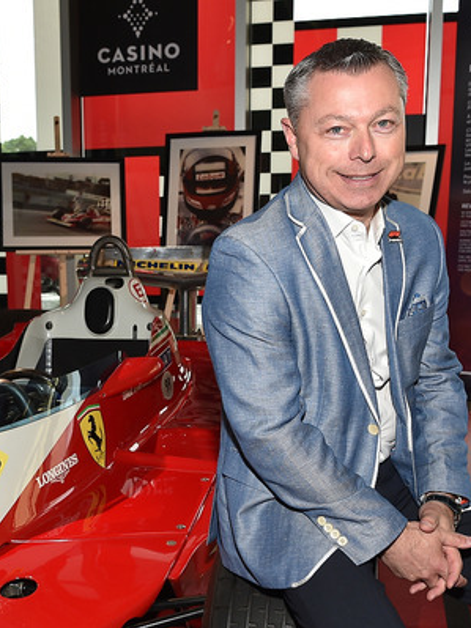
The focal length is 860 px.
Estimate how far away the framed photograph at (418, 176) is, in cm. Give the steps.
Endpoints: (442, 144), (431, 216)
Physical size: about 40.3 cm
Apparent size = sqrt((442 - 431)^2 + (216 - 144)^2) = 73 px
Distance from the camera = focal length * physical size / apparent size = 860 * 40.3 / 73 = 474.8 cm
